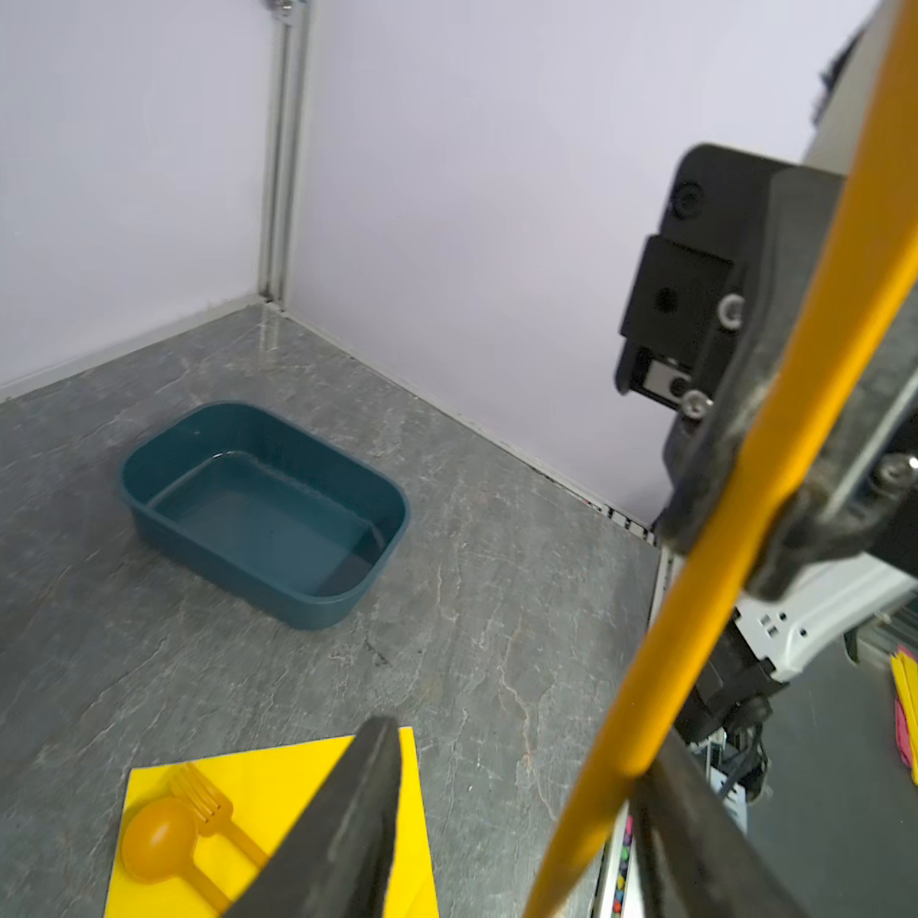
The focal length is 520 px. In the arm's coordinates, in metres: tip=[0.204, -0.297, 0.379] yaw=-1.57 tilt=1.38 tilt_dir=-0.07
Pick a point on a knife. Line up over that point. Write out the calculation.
Knife: at (795, 415)
Going straight down, the gripper lands: below the image
Error right in the image ≈ 0.007 m
Error up in the image ≈ 0.002 m
Image right, in the arm's axes = (cos(yaw), sin(yaw)) = (cos(-1.57), sin(-1.57)) = (0.001, -1.000)
Image up, in the arm's axes = (-sin(yaw), cos(yaw)) = (1.000, 0.001)
Move = error right × image right + error up × image up = 0.007 × (0.001, -1.000) + 0.002 × (1.000, 0.001) = (0.002, -0.007) m
Goal = tip + move = (0.204, -0.297) + (0.002, -0.007) = (0.206, -0.304) m
Length of the move = √(0.002² + (-0.007)²) = 0.007 m
Lined up to begin with (within 0.02 m)? 0.007 < 0.02, so yes
